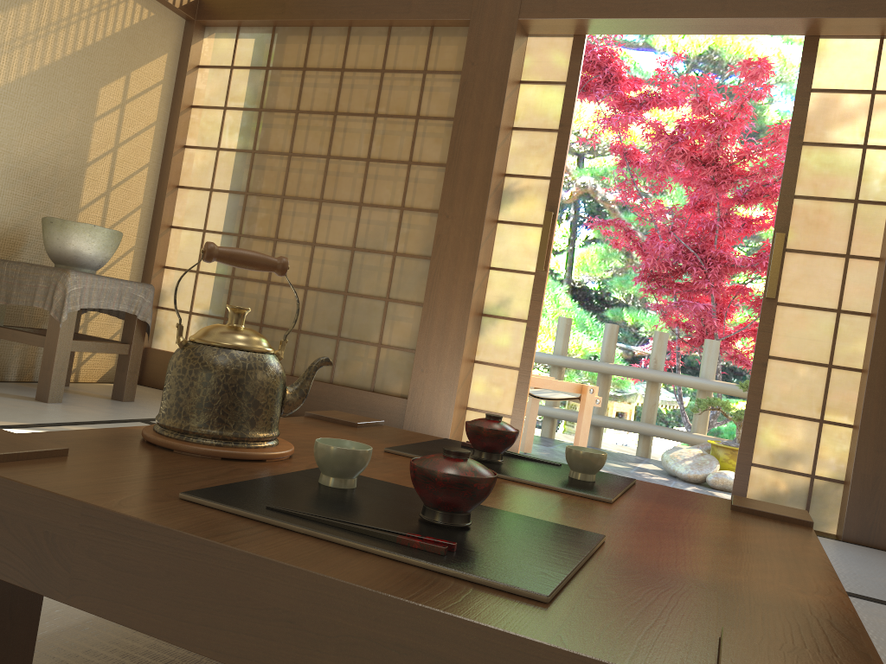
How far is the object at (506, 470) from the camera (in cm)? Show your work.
Edge pixels: (412, 443), (623, 491)
Physical span: about 39.8 cm
Span in the image = sqrt((623 - 412)^2 + (491 - 443)^2) = 216 px
Focal length: about 770 px
Depth = focal length * physical span / span in the image = 770 * 39.8 / 216 = 141.9 cm
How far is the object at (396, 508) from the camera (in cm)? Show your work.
Edge pixels: (197, 489), (568, 580)
Physical span: about 43.3 cm
Span in the image = sqrt((568 - 197)^2 + (580 - 489)^2) = 382 px
Depth = focal length * physical span / span in the image = 770 * 43.3 / 382 = 87.3 cm
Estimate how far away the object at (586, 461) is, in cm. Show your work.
Edge pixels: (565, 458), (606, 458)
Physical span: about 7.3 cm
Span in the image = 606 - 565 = 41 px
Depth = focal length * physical span / span in the image = 770 * 7.3 / 41 = 137.1 cm
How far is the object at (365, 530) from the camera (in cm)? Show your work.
Edge pixels: (266, 508), (455, 546)
Physical span: about 19.2 cm
Span in the image = sqrt((455 - 266)^2 + (546 - 508)^2) = 193 px
Depth = focal length * physical span / span in the image = 770 * 19.2 / 193 = 76.6 cm
